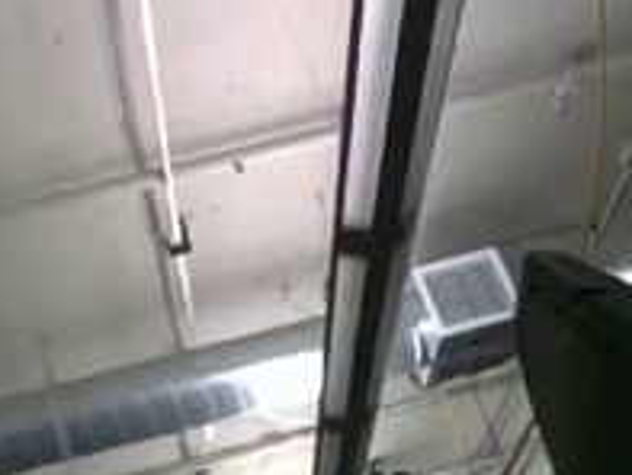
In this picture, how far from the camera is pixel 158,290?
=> 3.84 m
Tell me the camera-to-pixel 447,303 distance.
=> 4.21 m
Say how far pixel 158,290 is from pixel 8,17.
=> 1.48 m
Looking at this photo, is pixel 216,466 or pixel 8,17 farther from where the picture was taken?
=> pixel 216,466
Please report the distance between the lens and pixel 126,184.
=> 3.30 m
